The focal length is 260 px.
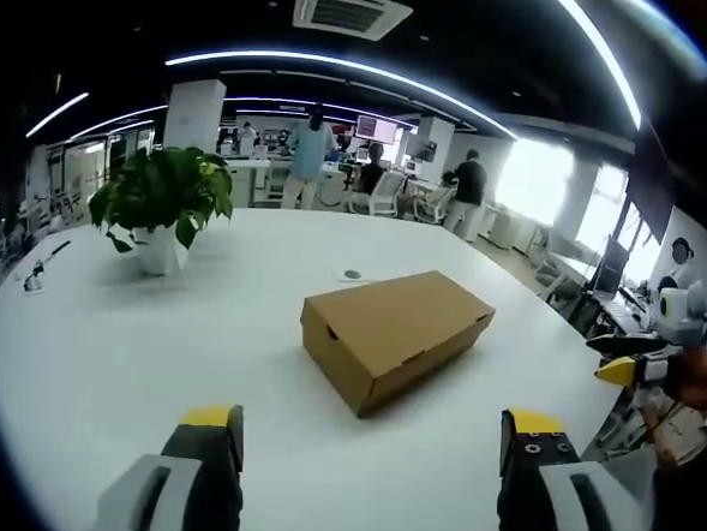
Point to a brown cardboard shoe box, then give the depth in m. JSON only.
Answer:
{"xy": [395, 333], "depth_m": 0.306}

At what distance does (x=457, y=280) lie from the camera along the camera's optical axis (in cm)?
71.5

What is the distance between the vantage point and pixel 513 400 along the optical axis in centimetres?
31.9

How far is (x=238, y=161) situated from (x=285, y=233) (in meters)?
2.782

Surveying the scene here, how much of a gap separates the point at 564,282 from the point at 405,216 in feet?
6.820

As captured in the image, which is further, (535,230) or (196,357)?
(535,230)

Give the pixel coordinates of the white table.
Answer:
[121,353]

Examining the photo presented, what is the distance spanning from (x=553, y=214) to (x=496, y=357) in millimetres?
4451

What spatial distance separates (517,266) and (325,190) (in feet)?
9.625

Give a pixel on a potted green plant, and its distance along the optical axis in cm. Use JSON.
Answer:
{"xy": [163, 209], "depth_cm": 38.0}

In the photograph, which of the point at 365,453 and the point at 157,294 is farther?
the point at 157,294

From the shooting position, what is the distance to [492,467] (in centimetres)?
21.0

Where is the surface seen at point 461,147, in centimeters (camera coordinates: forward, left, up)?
(485.9, -233.6, 271.2)

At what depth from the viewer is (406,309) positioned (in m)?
0.357

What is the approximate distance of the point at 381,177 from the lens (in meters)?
2.426

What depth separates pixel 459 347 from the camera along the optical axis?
0.372 meters

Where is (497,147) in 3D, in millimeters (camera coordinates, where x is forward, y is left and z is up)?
(4192, -2875, 2532)

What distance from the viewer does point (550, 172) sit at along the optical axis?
3306mm

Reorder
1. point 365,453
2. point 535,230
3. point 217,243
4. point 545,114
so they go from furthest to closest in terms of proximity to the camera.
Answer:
point 535,230 → point 545,114 → point 217,243 → point 365,453

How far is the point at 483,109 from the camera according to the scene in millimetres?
3535
